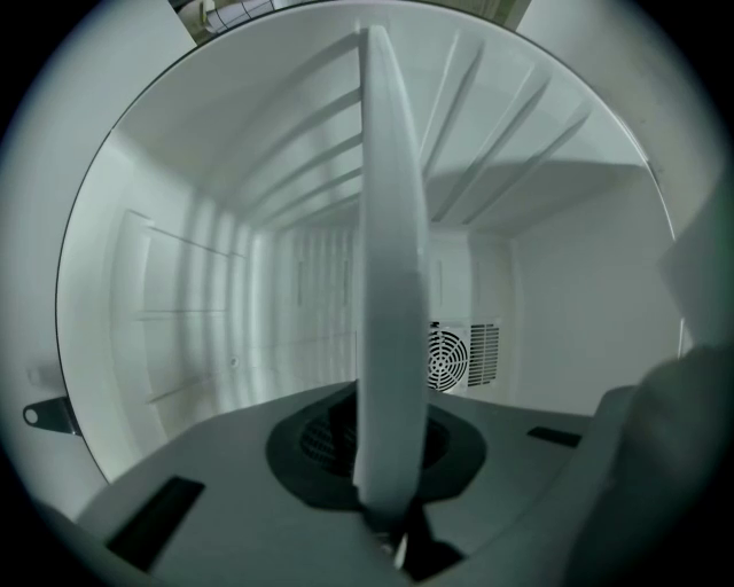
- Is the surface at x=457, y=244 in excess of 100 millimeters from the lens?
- Yes.
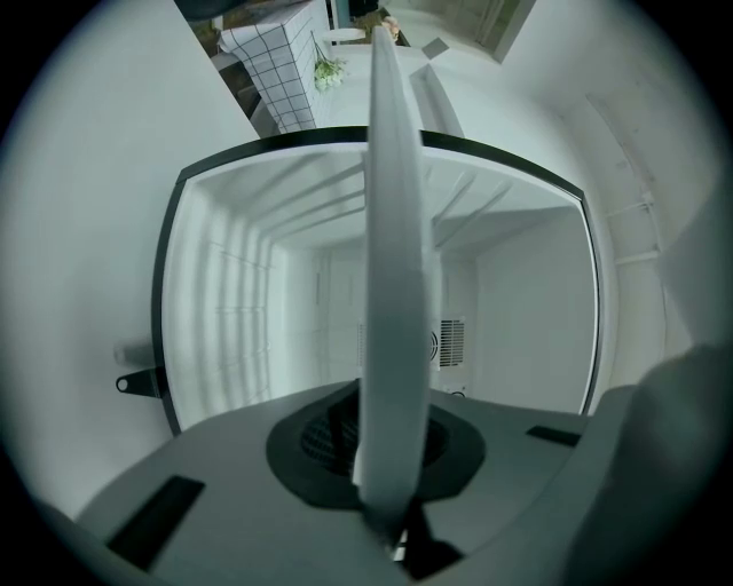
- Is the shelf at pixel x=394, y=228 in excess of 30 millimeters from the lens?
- Yes.
